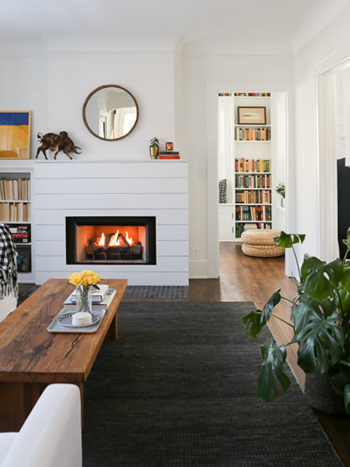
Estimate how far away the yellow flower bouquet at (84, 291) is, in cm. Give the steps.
Opposite edges: (84, 270), (84, 312)
Physical span ≈ 22.9 cm
Apparent span = 312 − 270 = 42 px
Focal length ≈ 490 px
Distance from the camera = focal length × physical span / apparent span = 490 × 22.9 / 42 = 267.2 cm
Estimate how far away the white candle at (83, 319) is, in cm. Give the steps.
Opposite edges: (71, 319), (92, 319)
Physical span ≈ 10.8 cm
Apparent span = 92 − 71 = 21 px
Distance from the camera = focal length × physical span / apparent span = 490 × 10.8 / 21 = 252.0 cm
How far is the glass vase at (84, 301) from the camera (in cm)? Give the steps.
Opposite edges: (83, 285), (83, 311)
Physical span ≈ 14.3 cm
Apparent span = 311 − 285 = 26 px
Distance from the camera = focal length × physical span / apparent span = 490 × 14.3 / 26 = 269.5 cm
